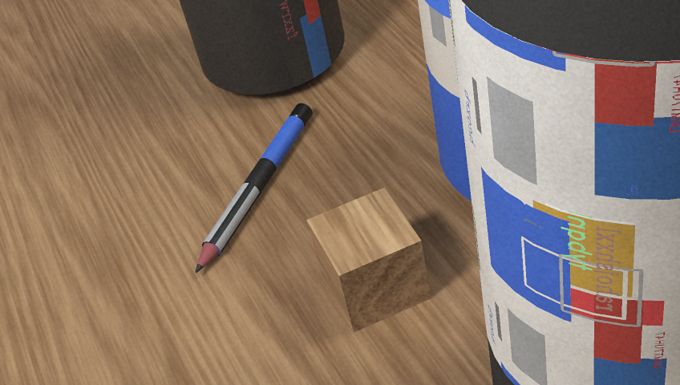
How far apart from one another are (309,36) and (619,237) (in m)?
0.23

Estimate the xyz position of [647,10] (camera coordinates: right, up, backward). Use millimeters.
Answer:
(47, 28, -155)

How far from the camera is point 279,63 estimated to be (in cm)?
40.4

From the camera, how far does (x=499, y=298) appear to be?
0.769ft

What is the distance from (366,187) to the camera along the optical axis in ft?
1.22

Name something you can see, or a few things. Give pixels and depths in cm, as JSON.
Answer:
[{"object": "pen", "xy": [253, 185], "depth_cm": 37.3}]

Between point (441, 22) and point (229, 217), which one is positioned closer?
point (441, 22)

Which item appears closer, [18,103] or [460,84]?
[460,84]

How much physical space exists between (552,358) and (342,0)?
271 millimetres

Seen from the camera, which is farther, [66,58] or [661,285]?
[66,58]

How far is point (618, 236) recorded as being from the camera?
19.1cm

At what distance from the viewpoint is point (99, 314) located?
349mm

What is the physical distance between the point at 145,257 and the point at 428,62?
0.12 metres

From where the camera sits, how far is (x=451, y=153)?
13.50 inches

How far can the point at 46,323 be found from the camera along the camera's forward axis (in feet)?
1.15

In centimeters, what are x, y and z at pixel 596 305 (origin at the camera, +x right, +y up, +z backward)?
(5.3, -2.3, -20.7)

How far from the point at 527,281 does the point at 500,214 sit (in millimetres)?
17

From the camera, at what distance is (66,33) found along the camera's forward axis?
485mm
